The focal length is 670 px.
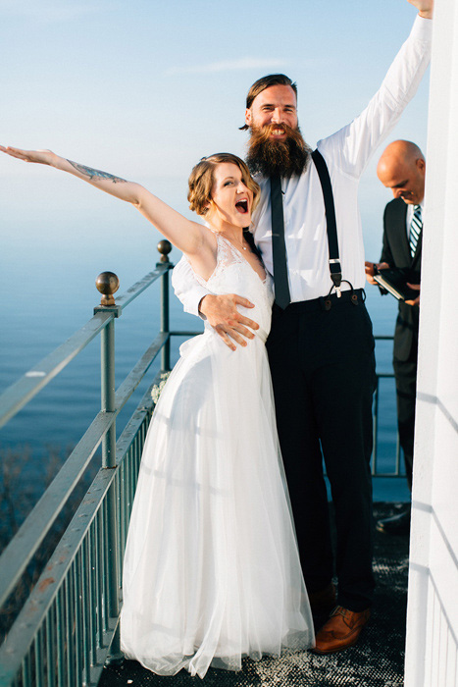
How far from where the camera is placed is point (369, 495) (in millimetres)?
2365

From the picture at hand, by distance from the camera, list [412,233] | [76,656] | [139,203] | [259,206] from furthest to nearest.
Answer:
[412,233] > [259,206] > [139,203] > [76,656]

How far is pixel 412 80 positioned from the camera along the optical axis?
6.95ft

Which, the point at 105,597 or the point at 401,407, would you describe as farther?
the point at 401,407

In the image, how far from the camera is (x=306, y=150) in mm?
2389

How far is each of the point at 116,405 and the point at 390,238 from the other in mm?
1915

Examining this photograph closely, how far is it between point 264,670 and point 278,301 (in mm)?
1179

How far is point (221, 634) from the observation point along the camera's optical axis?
2.09 meters

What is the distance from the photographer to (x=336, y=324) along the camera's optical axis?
223cm

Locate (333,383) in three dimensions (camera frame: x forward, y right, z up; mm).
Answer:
(2242, 349, -132)

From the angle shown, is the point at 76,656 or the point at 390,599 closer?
the point at 76,656

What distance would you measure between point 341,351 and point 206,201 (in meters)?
0.69

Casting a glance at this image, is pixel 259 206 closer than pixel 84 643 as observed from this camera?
No

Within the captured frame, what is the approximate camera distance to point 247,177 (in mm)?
2271

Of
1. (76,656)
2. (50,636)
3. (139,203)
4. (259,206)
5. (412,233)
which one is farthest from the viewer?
(412,233)

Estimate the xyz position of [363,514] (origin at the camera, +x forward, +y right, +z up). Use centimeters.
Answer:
(232, 46, -59)

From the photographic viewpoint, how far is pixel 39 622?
1258 millimetres

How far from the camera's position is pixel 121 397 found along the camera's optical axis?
2080 mm

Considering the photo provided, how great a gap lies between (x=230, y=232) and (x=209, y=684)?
4.79 feet

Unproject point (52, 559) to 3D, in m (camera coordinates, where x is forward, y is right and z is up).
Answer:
(1.50, -0.39, -0.48)

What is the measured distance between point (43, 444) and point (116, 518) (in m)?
18.8

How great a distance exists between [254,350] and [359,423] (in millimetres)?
439

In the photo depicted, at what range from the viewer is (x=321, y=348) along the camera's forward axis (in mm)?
2219
